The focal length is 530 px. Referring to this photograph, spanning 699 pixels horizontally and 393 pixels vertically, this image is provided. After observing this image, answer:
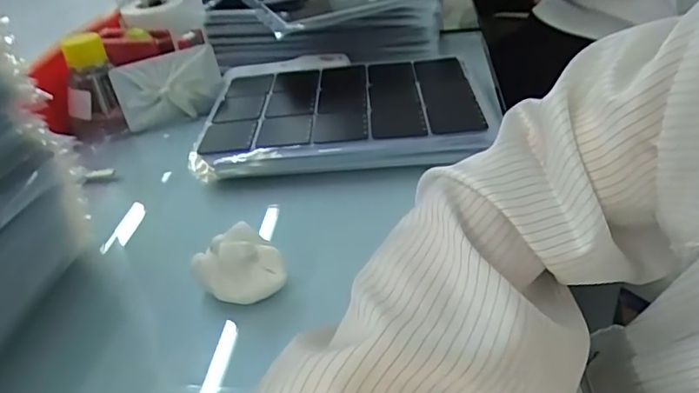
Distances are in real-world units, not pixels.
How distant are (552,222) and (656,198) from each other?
5.4cm

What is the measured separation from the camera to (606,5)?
1042 millimetres

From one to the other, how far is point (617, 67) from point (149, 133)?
480mm

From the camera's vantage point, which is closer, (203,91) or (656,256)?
(656,256)

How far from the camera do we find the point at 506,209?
29.8 cm

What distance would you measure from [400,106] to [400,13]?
0.388 feet

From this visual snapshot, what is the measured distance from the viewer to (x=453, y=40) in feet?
2.401

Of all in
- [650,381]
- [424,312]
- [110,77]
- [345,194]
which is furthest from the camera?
[110,77]

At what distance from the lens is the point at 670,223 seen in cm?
28.5

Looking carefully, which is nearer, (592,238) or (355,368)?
(355,368)

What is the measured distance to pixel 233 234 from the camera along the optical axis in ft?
1.147

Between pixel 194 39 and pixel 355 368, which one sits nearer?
pixel 355 368

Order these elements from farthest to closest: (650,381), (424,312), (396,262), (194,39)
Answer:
(194,39)
(650,381)
(396,262)
(424,312)

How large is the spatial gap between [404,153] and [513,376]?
246 millimetres

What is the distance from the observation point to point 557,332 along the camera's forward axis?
10.83 inches

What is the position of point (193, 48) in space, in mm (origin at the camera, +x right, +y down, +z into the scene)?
(-181, -172, 612)

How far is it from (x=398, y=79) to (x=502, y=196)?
362mm

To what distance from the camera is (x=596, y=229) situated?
0.950 ft

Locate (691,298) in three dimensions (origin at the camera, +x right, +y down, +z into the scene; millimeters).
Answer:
(194, 58, 300)

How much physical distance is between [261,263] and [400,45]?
399mm

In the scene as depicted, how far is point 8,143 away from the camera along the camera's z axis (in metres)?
0.347

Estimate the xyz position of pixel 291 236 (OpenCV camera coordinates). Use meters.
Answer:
(-0.056, 0.039, 0.516)

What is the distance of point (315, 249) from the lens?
20.55 inches
